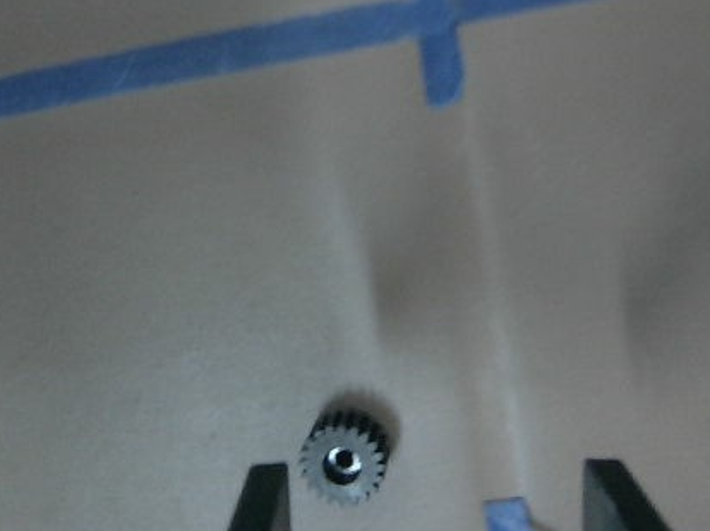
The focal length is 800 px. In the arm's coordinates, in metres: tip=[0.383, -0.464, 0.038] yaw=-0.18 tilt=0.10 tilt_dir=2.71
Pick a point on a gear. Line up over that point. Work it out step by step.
Gear: at (343, 461)
Spot straight below the gripper: (439, 421)
Gap right in the picture ≈ -0.025 m
Gap up in the picture ≈ -0.011 m
Picture right, in the arm's axes = (cos(yaw), sin(yaw)) = (cos(-0.18), sin(-0.18)) = (0.984, -0.179)
Picture up, in the arm's axes = (-sin(yaw), cos(yaw)) = (0.179, 0.984)
Move = gap right × picture right + gap up × picture up = -0.025 × (0.984, -0.179) + (-0.011) × (0.179, 0.984) = (-0.027, -0.006) m
Goal = tip + move = (0.383, -0.464) + (-0.027, -0.006) = (0.356, -0.470) m
Length of the move = √((-0.027)² + (-0.006)²) = 0.028 m
Lined up already (within 0.02 m)? 0.028 ≥ 0.02, so no
